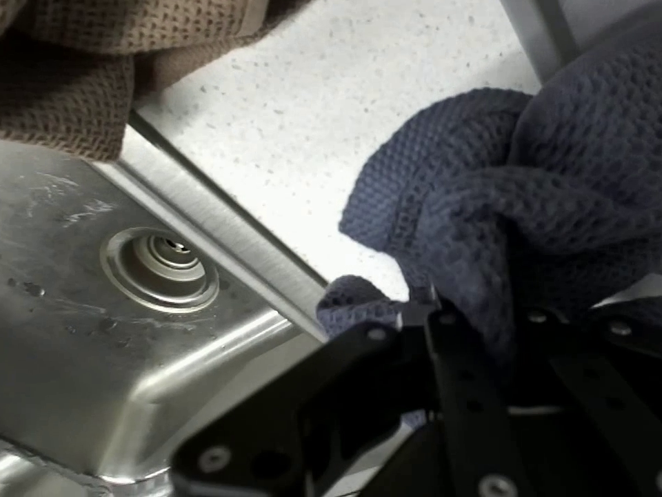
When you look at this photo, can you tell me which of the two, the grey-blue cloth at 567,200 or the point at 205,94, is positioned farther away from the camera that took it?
The point at 205,94.
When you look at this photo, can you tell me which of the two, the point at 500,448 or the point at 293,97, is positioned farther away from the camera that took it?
The point at 293,97.
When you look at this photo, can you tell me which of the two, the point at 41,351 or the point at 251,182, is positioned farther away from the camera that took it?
The point at 41,351.
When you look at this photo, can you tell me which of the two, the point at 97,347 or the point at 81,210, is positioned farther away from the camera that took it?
The point at 97,347.
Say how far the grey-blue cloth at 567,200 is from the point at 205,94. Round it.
19 cm.
